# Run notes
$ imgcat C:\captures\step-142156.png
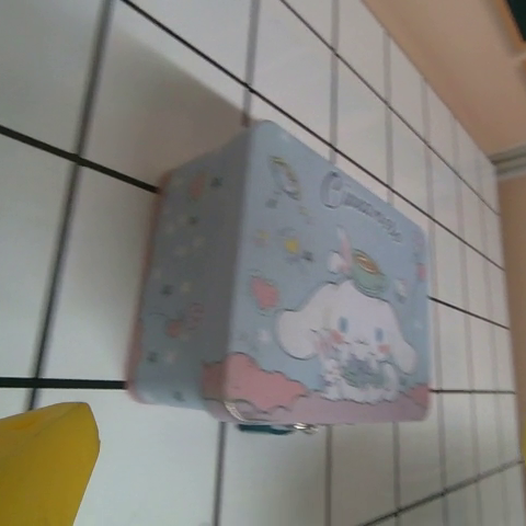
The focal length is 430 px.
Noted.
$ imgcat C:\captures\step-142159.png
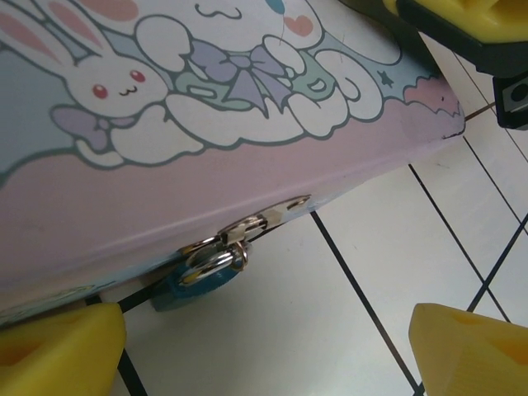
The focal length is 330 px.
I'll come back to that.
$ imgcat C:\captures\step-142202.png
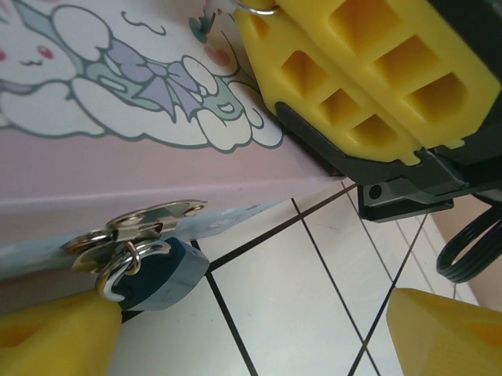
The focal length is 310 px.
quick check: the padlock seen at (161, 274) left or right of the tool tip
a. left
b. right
a. left
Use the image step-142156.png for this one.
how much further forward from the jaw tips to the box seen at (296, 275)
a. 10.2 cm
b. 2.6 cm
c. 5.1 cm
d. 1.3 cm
a. 10.2 cm
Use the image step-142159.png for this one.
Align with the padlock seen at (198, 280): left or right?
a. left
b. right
a. left
